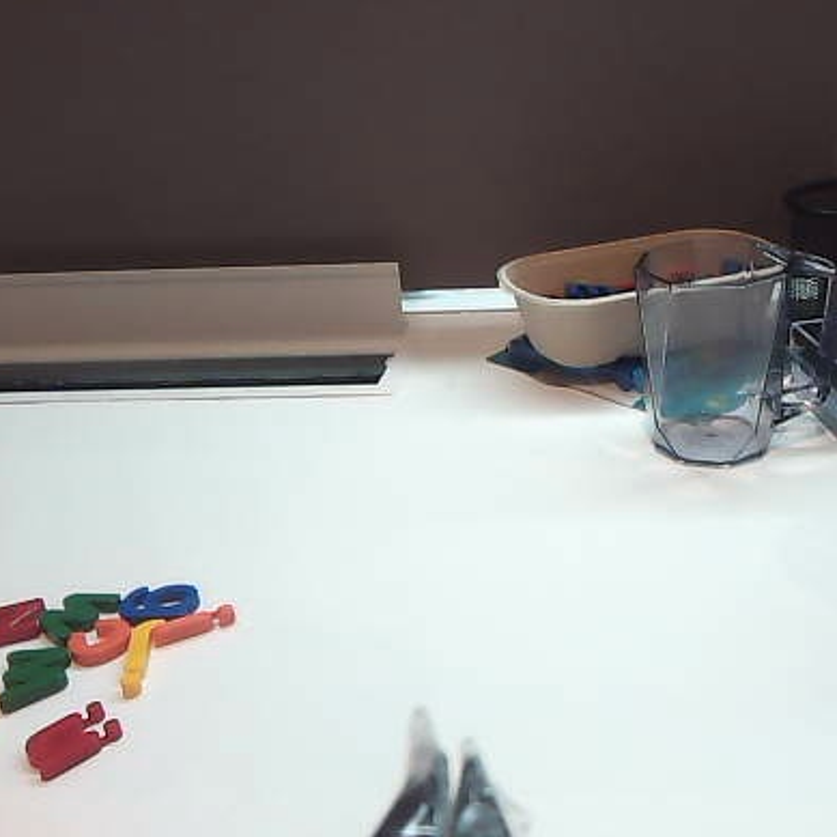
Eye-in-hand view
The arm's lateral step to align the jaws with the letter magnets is 0.189 metres to the left.
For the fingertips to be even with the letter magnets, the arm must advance 0.207 metres.
